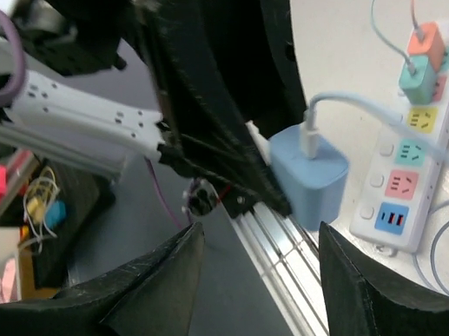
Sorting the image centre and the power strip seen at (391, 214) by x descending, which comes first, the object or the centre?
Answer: The object
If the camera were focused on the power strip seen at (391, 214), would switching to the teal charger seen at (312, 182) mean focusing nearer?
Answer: Yes
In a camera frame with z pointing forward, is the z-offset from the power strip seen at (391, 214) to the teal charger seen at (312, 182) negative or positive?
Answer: Negative
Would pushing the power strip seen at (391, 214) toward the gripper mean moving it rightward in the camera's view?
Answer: No
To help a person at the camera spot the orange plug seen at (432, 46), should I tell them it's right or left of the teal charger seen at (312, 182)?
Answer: Right
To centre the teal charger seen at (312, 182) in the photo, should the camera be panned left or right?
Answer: Right
